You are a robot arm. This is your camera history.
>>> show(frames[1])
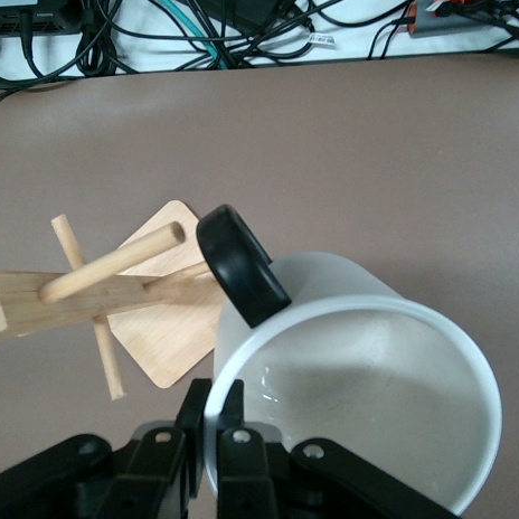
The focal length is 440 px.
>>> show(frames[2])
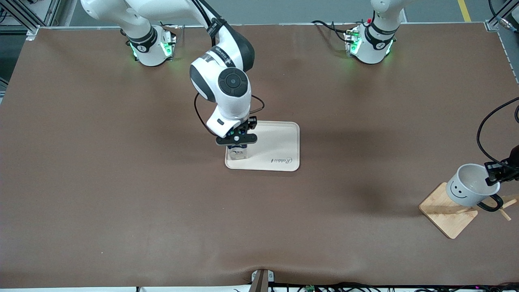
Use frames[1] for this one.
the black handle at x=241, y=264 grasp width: 1.6 centimeters
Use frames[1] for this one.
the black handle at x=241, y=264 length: 3.6 centimeters
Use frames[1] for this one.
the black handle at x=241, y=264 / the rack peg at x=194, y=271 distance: 34.4 centimeters
